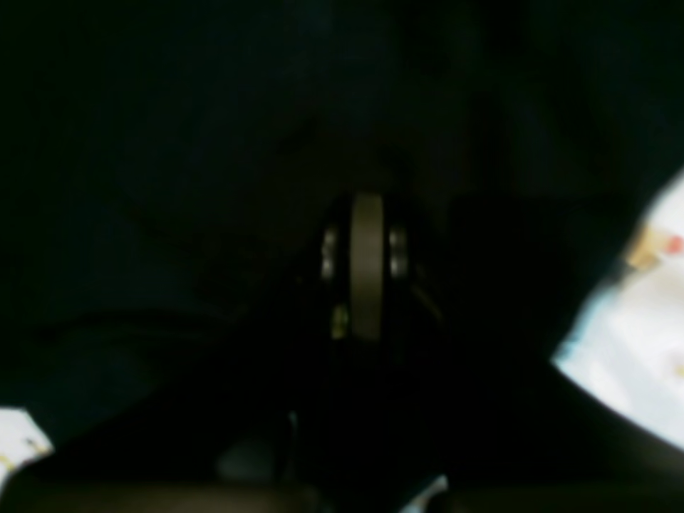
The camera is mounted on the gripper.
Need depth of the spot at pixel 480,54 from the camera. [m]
Approx. 0.089 m.
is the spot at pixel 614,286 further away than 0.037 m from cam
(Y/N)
Y.
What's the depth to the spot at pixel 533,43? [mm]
Approx. 89 mm.
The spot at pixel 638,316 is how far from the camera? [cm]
Approx. 9.5 cm.
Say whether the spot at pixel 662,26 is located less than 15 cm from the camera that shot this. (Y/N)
Y.
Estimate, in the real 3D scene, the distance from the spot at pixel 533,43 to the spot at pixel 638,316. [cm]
Approx. 7.4 cm.
